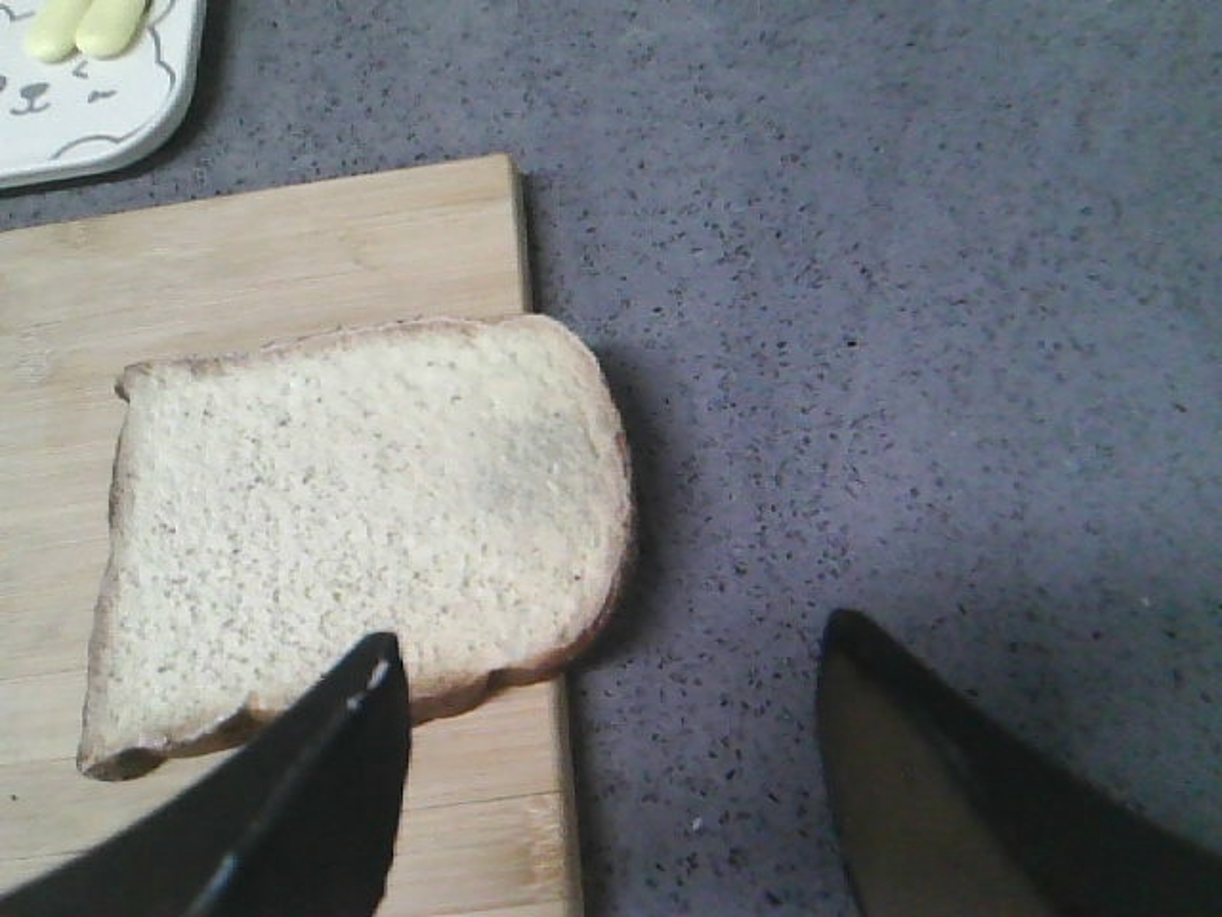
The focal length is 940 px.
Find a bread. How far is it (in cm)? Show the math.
Location: (413, 478)
Endpoints: (104, 575), (629, 489)
Size in the image = √((629 − 104)² + (575 − 489)²) = 532 px
Physical size ≈ 14.0 cm
Depth = focal length × physical size / size in the image = 940 × 14.0 / 532 = 24.7 cm
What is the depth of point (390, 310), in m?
0.29
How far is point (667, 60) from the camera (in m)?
0.34
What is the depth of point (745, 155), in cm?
32.0
